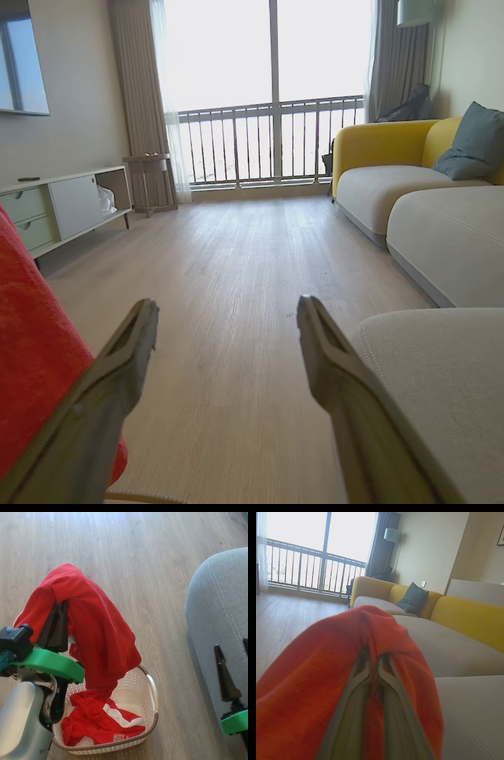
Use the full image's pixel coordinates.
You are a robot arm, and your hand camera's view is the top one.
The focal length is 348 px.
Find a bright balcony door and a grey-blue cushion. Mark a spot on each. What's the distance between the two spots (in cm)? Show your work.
Bright balcony door: at (266, 92), depth ≈ 375.1 cm
Grey-blue cushion: at (473, 141), depth ≈ 167.3 cm
Offset in the image plane ≈ 141.4 cm
Depth offset = 375.1 − 167.3 = 207.8 cm
Distance = √(offset in the image plane² + depth offset²) = √(141.4² + 207.8²) = 251.3 cm
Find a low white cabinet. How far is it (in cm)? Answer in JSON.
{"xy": [70, 206], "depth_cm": 201.0}
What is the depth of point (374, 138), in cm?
263.3
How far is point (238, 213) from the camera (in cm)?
309.5
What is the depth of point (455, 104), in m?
2.686
